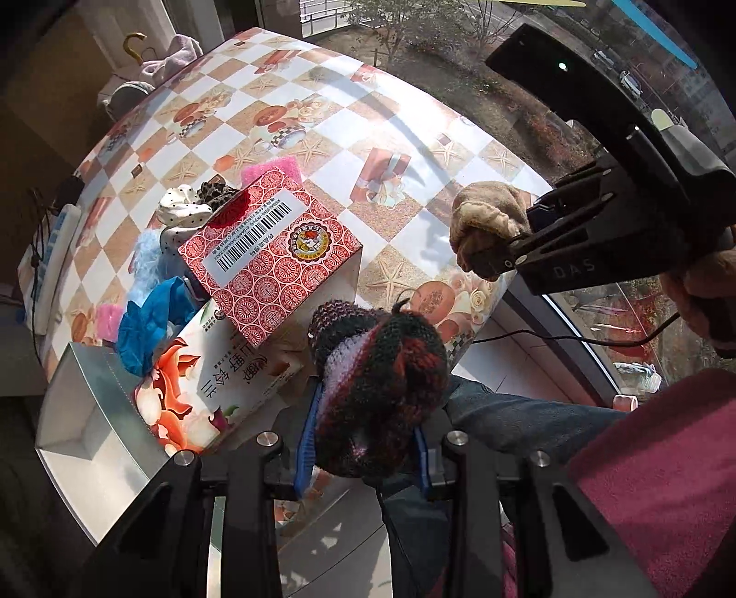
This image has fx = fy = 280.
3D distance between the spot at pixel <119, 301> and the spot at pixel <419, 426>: 389 millimeters
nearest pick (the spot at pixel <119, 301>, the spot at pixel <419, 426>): The spot at pixel <419, 426>
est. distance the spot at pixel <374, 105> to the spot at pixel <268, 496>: 455 millimeters
